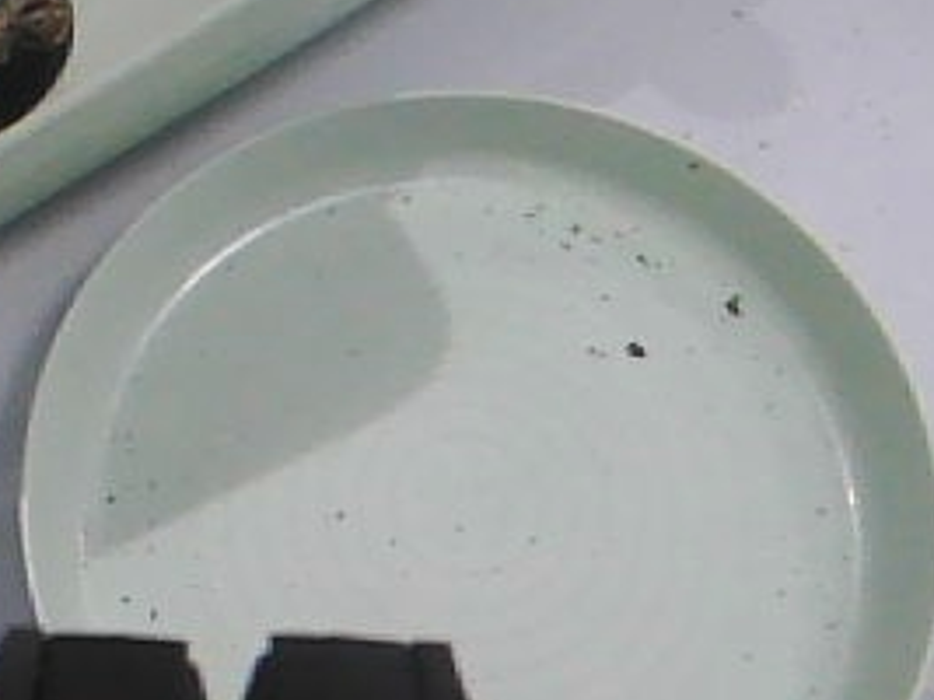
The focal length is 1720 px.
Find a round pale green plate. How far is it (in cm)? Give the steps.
Pixel: (480, 376)
Edges: (114, 251), (913, 685)
Apparent size = √((913 − 114)² + (685 − 251)²) = 909 px
True size ≈ 18.3 cm
Distance from the camera = focal length × true size / apparent size = 1720 × 18.3 / 909 = 34.6 cm
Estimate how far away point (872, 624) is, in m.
0.346
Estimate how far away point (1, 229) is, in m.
0.400
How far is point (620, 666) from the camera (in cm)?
34.9
